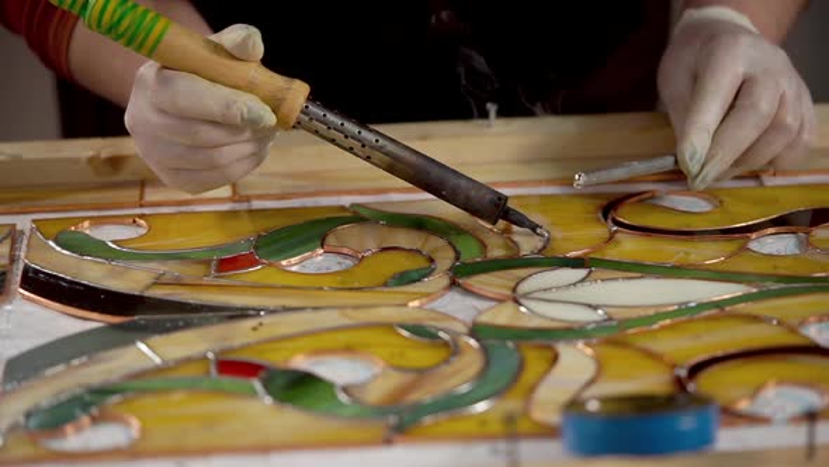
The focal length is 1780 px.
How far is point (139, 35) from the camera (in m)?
1.105
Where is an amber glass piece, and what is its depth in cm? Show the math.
Pixel: (301, 294)
Opposite edges: (146, 294), (441, 294)
Span in pixels = 441 - 146 = 295 px
Real span ≈ 18.1 cm
Depth = focal length · real span / span in pixels = 1780 · 18.1 / 295 = 109.2 cm
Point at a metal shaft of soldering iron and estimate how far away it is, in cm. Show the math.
Pixel: (412, 165)
Opposite edges: (302, 111), (541, 232)
Span in pixels = √((541 - 302)² + (232 - 111)²) = 268 px
Real span ≈ 17.6 cm
Depth = focal length · real span / span in pixels = 1780 · 17.6 / 268 = 116.9 cm
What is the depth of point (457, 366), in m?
0.995
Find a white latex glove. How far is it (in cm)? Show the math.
Pixel: (732, 99)
Opposite edges: (687, 10), (766, 165)
Span in pixels = √((766 - 687)² + (165 - 10)²) = 174 px
Real span ≈ 12.3 cm
Depth = focal length · real span / span in pixels = 1780 · 12.3 / 174 = 125.8 cm
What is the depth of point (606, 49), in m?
1.576
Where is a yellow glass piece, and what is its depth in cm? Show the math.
Pixel: (203, 227)
Opposite edges: (45, 235), (349, 213)
Span in pixels = √((349 - 45)² + (235 - 213)²) = 305 px
Real span ≈ 20.6 cm
Depth = focal length · real span / span in pixels = 1780 · 20.6 / 305 = 120.2 cm
